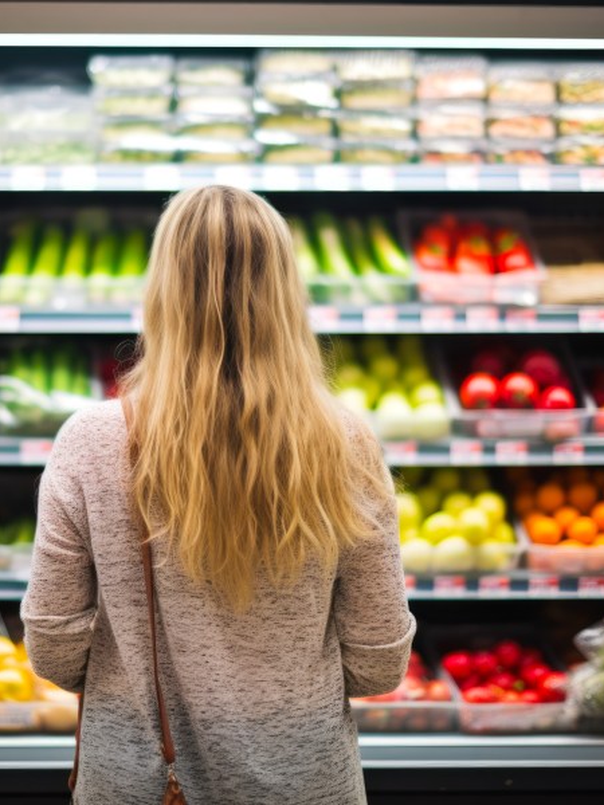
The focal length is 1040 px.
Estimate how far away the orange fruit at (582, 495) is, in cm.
320.9
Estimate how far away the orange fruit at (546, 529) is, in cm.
308.0
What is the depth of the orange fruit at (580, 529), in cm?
307.4
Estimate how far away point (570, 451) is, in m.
3.00
